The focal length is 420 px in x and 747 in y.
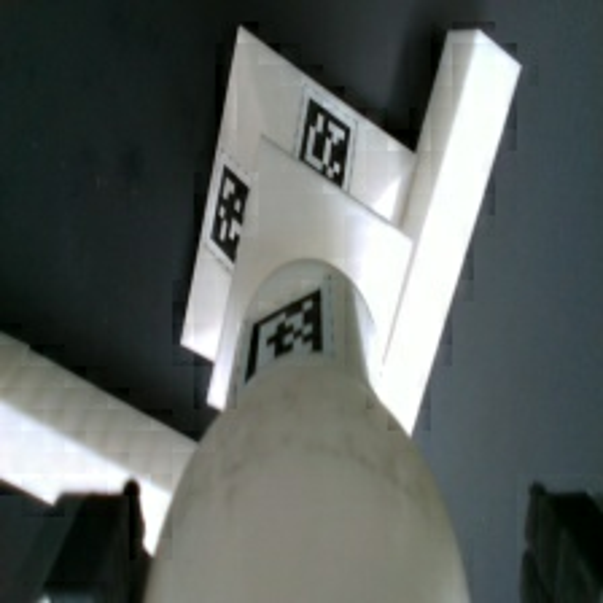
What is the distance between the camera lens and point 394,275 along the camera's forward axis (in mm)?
147

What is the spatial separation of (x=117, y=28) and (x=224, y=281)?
7.5 centimetres

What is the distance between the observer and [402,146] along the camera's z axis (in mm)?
195

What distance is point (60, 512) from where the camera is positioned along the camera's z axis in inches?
2.99

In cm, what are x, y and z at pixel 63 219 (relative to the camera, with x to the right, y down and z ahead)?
(-11.0, -2.0, 19.4)

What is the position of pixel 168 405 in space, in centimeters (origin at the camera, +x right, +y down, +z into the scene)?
(-6.9, 3.1, 21.4)

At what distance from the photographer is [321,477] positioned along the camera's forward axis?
6.9cm

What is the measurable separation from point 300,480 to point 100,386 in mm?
171

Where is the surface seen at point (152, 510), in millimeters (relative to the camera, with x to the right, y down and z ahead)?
(-68, 53, 188)

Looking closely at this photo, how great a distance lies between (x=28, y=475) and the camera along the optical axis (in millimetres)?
181

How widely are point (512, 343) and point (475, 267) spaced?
1.31 inches

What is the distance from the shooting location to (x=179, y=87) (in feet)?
0.62

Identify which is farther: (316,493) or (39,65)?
(39,65)

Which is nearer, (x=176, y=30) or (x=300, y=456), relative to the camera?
(x=300, y=456)

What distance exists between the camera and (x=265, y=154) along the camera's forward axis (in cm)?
13.7

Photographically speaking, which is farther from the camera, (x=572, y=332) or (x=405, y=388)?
(x=572, y=332)

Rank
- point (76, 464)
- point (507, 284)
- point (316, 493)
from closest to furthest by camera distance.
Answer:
point (316, 493)
point (76, 464)
point (507, 284)

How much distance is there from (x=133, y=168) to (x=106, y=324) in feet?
0.15

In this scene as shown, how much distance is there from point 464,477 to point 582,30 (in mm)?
139

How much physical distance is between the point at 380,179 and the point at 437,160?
0.03 metres

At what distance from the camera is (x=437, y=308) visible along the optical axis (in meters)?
0.18

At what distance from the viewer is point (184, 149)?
193 mm

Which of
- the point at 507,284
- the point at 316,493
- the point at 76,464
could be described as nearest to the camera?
the point at 316,493
